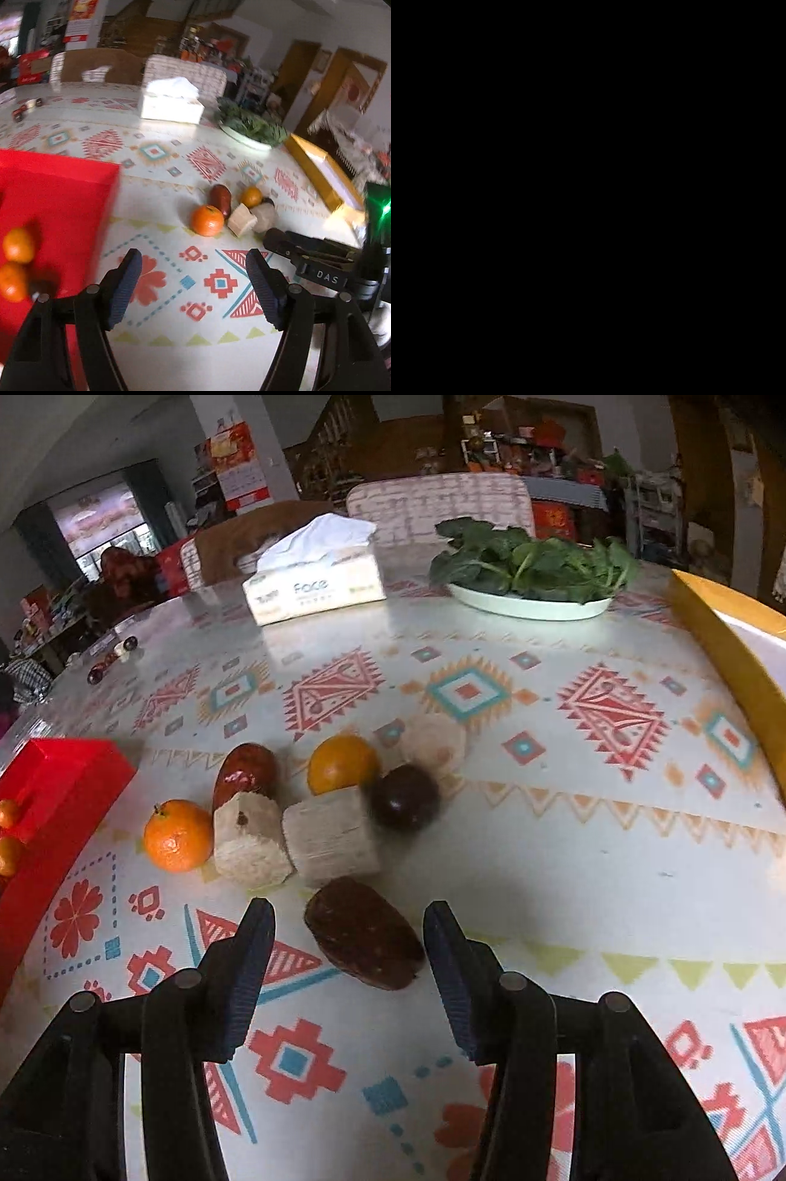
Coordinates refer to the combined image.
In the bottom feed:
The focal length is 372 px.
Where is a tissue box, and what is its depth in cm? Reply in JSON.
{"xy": [313, 575], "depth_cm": 30.7}
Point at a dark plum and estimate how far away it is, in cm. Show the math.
Location: (406, 796)
Edges: (391, 771), (419, 828)
Size in the image = √((419 - 391)² + (828 - 771)²) = 64 px
Real size ≈ 2.6 cm
Distance from the camera = focal length · real size / size in the image = 372 · 2.6 / 64 = 15.1 cm
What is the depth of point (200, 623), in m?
0.46
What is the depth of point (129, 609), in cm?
273.9
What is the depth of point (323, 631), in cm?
31.0
